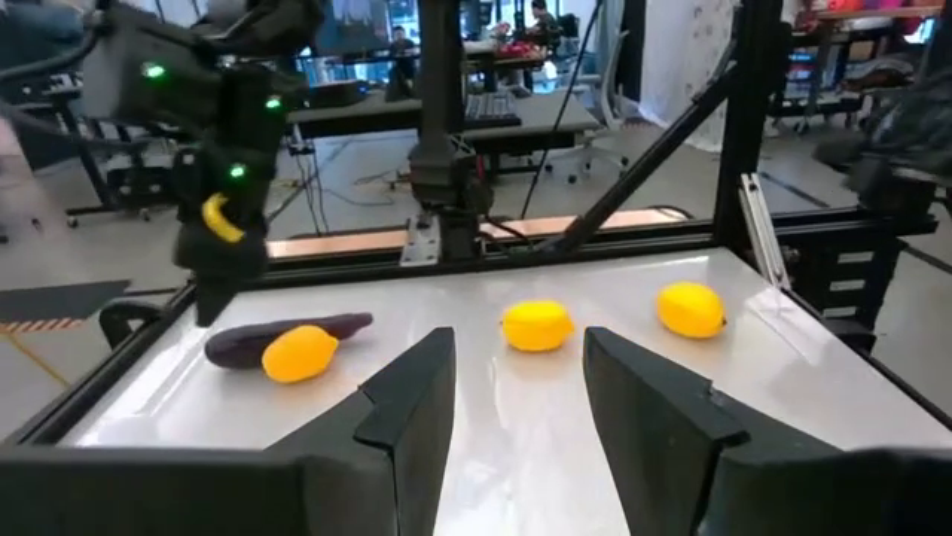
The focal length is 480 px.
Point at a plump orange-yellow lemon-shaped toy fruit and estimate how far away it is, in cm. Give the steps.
Location: (299, 355)
Edges: (266, 371), (333, 338)
Apparent span = √((333 - 266)² + (371 - 338)²) = 75 px
Actual span ≈ 6.8 cm
Distance from the camera = focal length × actual span / apparent span = 480 × 6.8 / 75 = 43.5 cm
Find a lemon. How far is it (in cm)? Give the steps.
Location: (692, 317)
Edges: (691, 283), (691, 337)
Apparent span = 337 - 283 = 54 px
Actual span ≈ 5.4 cm
Distance from the camera = focal length × actual span / apparent span = 480 × 5.4 / 54 = 48.0 cm
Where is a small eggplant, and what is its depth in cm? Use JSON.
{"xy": [235, 347], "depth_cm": 48.2}
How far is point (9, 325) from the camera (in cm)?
244.9
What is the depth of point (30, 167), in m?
4.68
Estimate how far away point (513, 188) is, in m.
3.29
